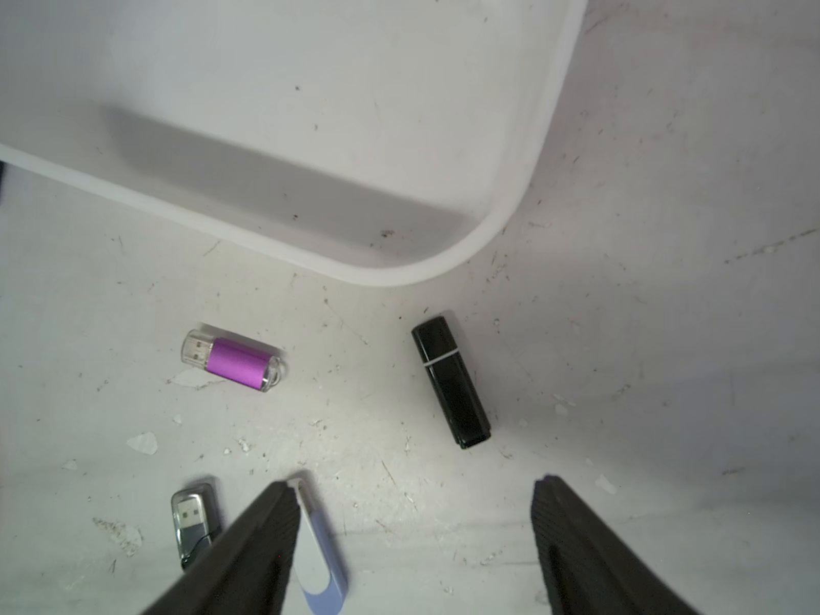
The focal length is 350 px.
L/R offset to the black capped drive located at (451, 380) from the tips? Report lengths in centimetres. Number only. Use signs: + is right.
1.7

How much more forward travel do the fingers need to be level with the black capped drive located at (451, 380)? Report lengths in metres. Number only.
0.068

